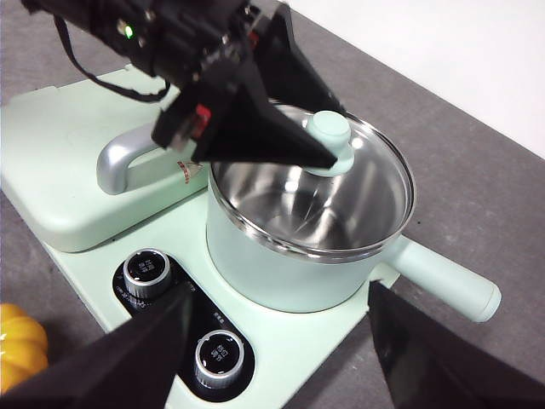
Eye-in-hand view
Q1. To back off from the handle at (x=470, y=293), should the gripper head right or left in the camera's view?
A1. left

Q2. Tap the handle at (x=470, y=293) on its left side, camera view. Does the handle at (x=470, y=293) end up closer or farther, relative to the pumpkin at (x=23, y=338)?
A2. farther

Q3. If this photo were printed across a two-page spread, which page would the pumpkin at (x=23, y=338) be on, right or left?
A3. left

